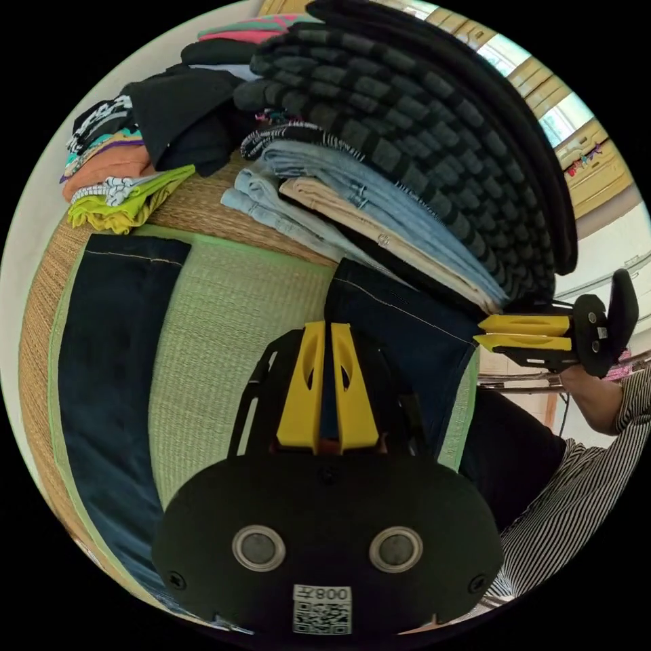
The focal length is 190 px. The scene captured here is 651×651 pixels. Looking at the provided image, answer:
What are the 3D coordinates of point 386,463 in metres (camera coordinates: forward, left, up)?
(0.049, -0.018, -0.040)

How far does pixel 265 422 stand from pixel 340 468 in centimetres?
3.3

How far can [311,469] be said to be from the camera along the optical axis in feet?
0.16

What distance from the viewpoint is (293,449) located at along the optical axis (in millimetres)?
60

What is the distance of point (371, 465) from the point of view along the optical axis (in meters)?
0.05

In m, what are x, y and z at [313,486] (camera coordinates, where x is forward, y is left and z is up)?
(0.044, 0.005, -0.044)

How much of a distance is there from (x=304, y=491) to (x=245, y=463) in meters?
0.02

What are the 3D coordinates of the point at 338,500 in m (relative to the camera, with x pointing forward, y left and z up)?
(0.040, -0.003, -0.046)

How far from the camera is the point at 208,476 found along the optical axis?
0.04 m

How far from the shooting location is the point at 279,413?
7.0 cm

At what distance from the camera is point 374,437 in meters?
0.06

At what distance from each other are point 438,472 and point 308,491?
41 mm

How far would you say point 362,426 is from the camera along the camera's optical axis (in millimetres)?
66

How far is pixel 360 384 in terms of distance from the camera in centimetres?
8.2

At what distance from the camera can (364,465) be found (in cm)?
4.9
